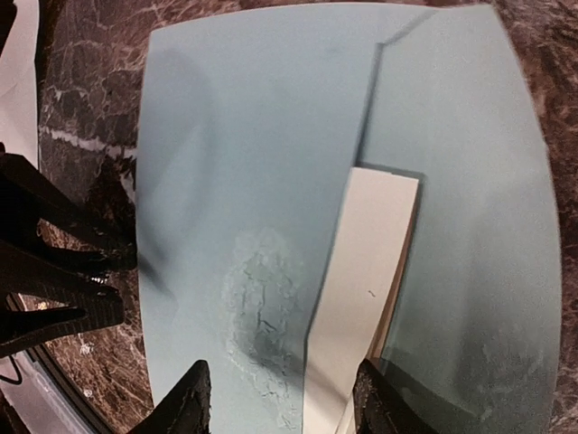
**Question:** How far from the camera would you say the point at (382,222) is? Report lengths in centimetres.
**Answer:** The range from the camera to the point at (382,222) is 8.5 cm.

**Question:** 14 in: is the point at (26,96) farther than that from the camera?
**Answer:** Nope

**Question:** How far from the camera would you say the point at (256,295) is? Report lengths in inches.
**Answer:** Looking through the camera, the point at (256,295) is about 4.1 in away.

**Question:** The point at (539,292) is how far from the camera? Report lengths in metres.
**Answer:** From where the picture was taken, the point at (539,292) is about 0.069 m away.

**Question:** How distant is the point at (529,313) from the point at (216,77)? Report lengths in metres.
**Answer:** The distance separating the point at (216,77) and the point at (529,313) is roughly 0.130 m.

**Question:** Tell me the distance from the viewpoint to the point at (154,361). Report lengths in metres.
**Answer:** The depth of the point at (154,361) is 0.137 m.

